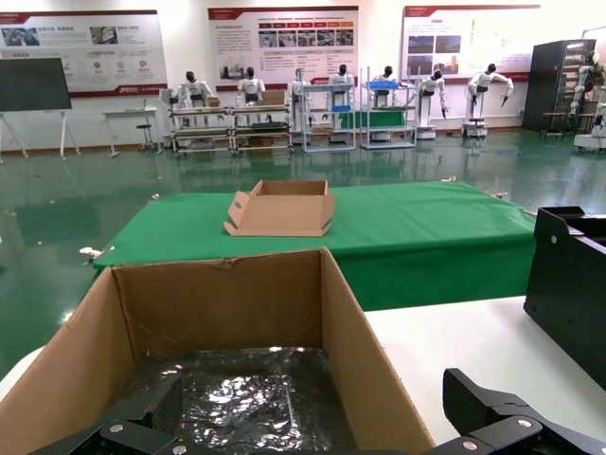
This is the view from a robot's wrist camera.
Which has the larger depth value, the packaging @ <238, 403> or the point at <536, 69>? -> point at <536, 69>
Range to the box @ <219, 303>? Give it in meters. Number only. -> 0.44
Guess how far the point at <332, 63> is from the lens. Give it in meters. Number only. -> 7.42
Give me the direct distance from the box @ <219, 303> to the packaging @ <238, 403>. Give it in meters. Number only. -> 0.11
Roughly how far is the point at <321, 33> from the point at <363, 137> in the actual scene? Give it in meters. Number only. -> 2.23
